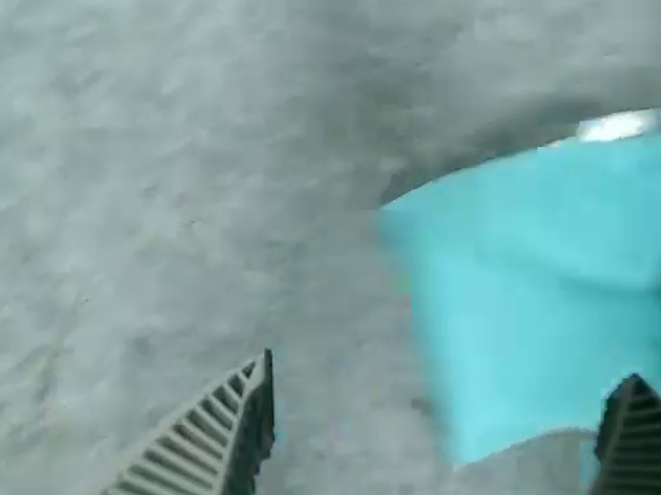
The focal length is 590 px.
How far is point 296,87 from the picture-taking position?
10.77 inches

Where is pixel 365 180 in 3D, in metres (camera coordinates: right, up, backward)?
(0.016, 0.031, -0.277)

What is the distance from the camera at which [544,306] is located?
0.285 metres

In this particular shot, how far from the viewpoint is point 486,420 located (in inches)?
11.04

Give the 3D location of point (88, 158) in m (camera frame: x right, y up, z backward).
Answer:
(-0.104, 0.038, -0.257)

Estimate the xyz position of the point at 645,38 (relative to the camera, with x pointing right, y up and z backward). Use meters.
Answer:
(0.157, 0.104, -0.303)

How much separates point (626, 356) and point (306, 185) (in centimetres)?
17.5

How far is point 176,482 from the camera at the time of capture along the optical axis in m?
0.087

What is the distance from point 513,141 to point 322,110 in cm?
9.3

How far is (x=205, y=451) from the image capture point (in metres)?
0.095

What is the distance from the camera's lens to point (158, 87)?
0.864 feet

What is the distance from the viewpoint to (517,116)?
0.290m

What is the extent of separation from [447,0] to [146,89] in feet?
0.477

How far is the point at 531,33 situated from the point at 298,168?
0.131 m

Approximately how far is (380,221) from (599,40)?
0.468ft

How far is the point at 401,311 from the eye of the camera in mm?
277

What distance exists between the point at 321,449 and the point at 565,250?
5.83 inches

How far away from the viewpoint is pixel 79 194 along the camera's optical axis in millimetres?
256
